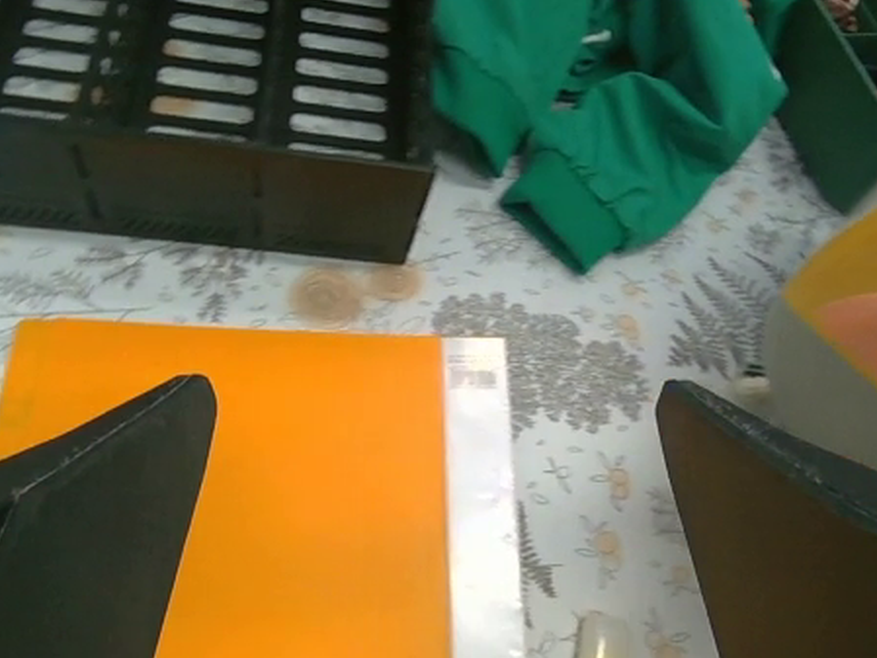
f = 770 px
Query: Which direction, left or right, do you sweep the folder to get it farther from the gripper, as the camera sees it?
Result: left
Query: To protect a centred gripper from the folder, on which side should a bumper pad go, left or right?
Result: left
